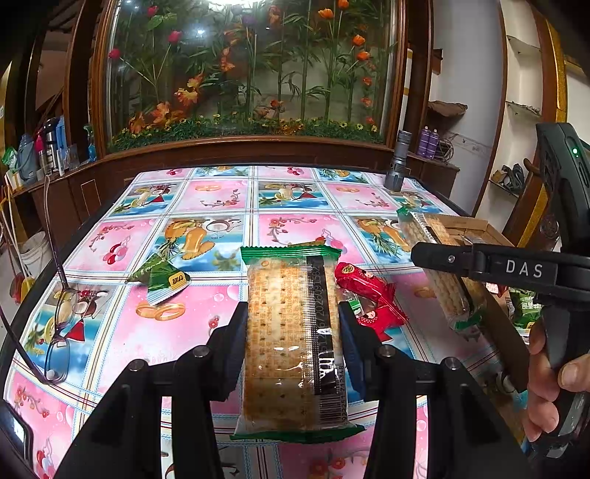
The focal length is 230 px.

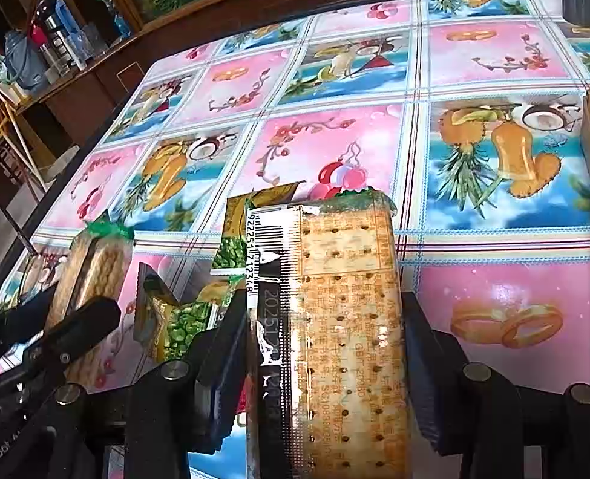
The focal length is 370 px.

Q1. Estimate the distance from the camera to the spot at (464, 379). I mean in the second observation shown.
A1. 2.9 inches

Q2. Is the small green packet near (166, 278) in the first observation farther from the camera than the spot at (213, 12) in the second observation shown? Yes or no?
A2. no

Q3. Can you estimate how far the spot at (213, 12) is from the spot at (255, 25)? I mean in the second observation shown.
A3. 30.3 inches

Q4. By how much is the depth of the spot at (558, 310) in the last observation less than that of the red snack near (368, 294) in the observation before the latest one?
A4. 2.9 inches

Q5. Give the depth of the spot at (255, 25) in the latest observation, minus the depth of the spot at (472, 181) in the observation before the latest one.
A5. -28.1 inches

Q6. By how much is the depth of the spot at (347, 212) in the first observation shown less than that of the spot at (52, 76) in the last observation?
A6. 38.1 inches

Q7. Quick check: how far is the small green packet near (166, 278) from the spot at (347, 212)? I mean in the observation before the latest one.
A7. 11.7 inches

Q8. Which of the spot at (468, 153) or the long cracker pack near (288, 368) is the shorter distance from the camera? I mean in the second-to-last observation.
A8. the long cracker pack near (288, 368)

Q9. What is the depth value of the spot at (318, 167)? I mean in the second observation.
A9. 10.2 inches

